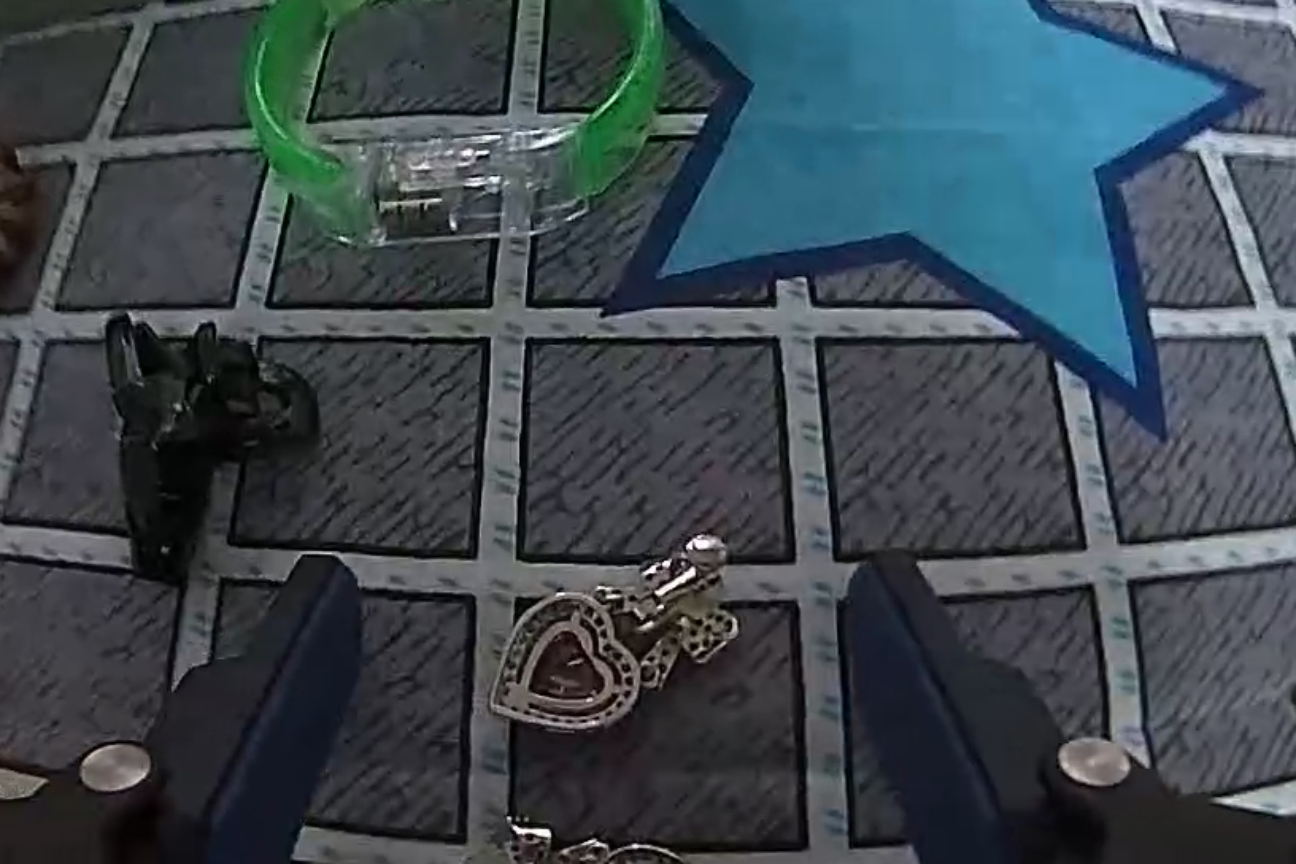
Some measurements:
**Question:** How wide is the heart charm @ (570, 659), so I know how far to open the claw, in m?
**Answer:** 0.016 m

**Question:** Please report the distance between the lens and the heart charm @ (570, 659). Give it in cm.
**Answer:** 12.2 cm

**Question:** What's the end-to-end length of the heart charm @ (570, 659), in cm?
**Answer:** 3.3 cm

